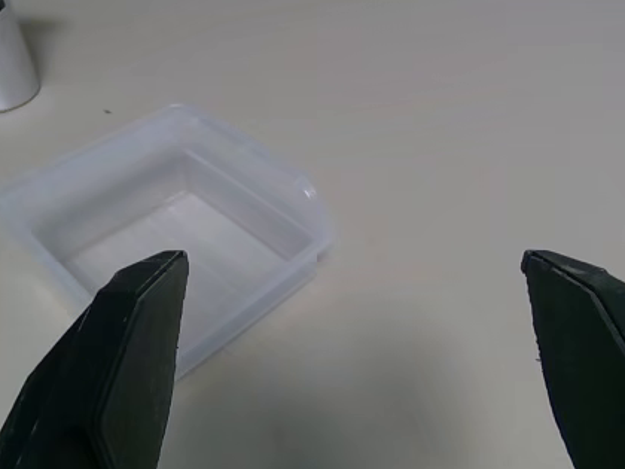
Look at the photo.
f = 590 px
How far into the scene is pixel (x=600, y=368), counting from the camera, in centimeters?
It's 9.3 centimeters away.
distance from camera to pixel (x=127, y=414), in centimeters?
Around 8.7 centimeters.
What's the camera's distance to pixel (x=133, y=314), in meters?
Close to 0.095 meters.
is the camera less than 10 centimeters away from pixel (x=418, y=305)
no
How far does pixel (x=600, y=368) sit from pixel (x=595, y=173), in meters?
That's roughly 0.273 meters.
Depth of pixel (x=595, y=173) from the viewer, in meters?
About 0.334 meters.
